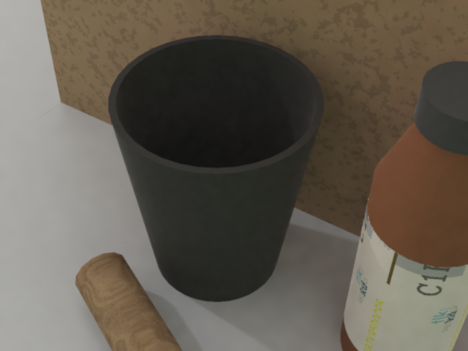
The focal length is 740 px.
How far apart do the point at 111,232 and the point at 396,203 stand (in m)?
0.17

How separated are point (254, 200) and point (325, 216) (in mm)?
101

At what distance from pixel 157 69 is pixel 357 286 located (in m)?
0.12

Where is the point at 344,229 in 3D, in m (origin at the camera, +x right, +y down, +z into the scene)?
(0.055, 0.027, 0.371)

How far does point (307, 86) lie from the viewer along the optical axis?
0.30 m

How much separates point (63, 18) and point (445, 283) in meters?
0.24

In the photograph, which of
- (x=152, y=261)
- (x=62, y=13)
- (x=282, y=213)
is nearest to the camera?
(x=282, y=213)

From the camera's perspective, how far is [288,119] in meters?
0.32

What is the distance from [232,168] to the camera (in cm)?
26.3

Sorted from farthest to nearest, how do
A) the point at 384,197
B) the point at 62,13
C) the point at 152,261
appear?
the point at 62,13
the point at 152,261
the point at 384,197

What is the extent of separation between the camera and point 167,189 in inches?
10.87

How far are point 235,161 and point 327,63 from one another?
73 mm

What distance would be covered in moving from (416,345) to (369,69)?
0.365ft

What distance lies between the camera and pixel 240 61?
0.32m

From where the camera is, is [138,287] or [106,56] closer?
[138,287]

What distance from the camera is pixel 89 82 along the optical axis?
0.41 metres

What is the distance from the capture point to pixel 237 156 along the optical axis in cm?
35.6

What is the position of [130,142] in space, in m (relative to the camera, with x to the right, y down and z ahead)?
(-0.038, -0.012, 0.272)

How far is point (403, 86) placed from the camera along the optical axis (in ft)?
0.97

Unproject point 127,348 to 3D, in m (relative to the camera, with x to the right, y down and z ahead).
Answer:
(-0.043, 0.070, 0.296)

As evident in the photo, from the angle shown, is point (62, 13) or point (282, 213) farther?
point (62, 13)

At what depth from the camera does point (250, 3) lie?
31.3 centimetres
